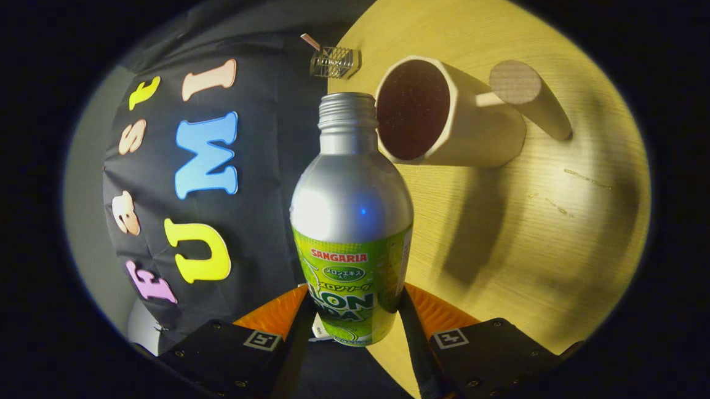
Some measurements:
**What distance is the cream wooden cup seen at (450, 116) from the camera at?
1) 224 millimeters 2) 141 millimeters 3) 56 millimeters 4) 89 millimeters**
4) 89 millimeters

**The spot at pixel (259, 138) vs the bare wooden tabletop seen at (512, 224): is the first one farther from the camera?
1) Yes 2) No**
1) Yes

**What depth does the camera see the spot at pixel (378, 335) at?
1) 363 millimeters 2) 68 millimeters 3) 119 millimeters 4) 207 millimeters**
3) 119 millimeters

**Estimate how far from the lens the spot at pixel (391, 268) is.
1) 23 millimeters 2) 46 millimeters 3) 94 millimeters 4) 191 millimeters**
3) 94 millimeters

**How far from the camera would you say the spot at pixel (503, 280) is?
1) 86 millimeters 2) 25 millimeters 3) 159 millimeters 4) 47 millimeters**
3) 159 millimeters

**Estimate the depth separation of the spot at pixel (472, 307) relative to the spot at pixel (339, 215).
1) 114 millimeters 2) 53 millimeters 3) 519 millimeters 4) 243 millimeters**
1) 114 millimeters

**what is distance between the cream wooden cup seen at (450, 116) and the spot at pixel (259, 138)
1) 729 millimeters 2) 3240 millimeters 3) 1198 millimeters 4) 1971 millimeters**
1) 729 millimeters

